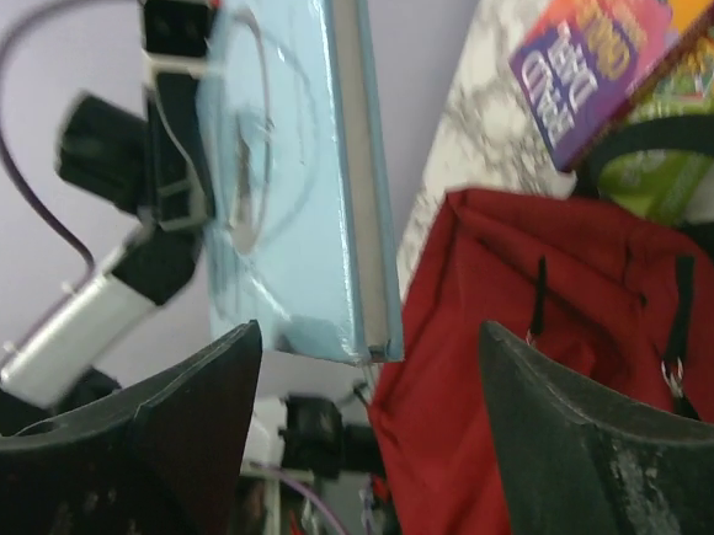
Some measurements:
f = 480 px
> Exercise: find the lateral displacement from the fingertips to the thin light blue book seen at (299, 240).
Looks like 0.019 m left.
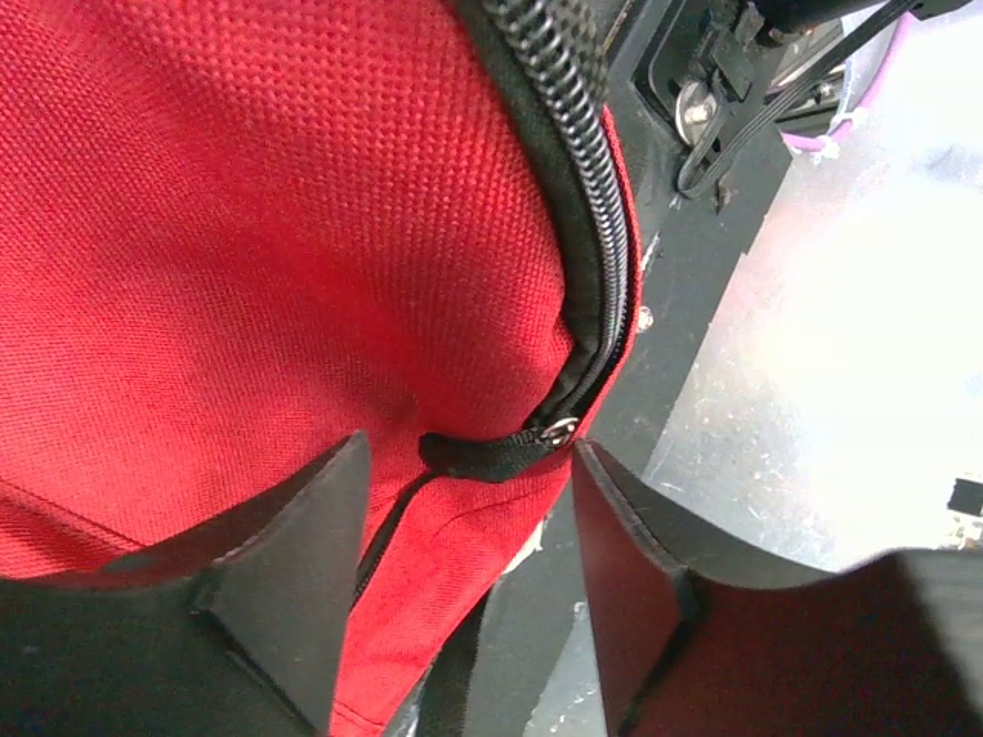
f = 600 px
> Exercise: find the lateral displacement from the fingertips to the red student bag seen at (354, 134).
Looks like 0.012 m left.
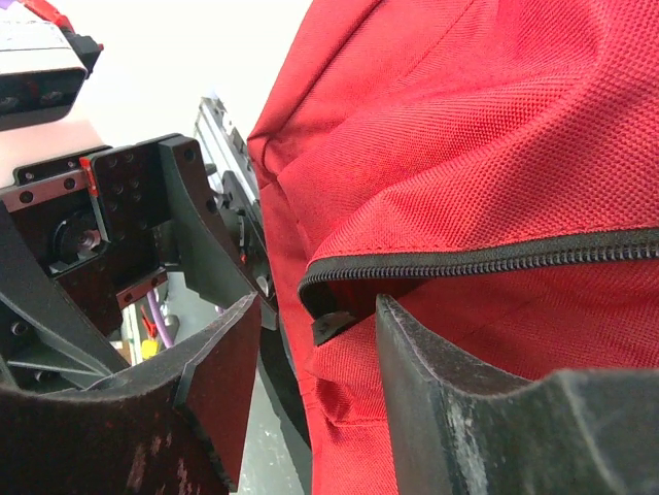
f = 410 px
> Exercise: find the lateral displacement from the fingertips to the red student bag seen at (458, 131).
Looks like 0.050 m right.
